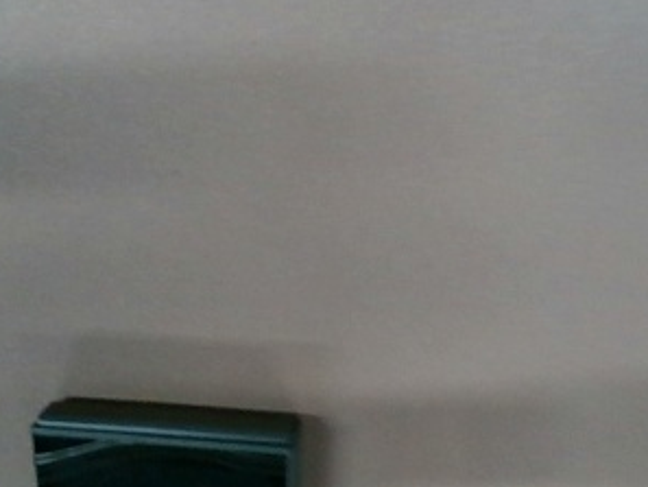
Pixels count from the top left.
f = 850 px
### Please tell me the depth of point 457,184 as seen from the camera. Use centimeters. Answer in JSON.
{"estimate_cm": 21.2}

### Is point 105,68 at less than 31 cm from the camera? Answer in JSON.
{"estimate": true}

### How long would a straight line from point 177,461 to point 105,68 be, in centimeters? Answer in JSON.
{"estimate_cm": 10.1}

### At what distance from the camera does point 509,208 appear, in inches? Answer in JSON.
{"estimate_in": 8.3}

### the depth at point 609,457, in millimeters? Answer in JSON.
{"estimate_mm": 224}

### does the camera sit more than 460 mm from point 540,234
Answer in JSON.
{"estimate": false}

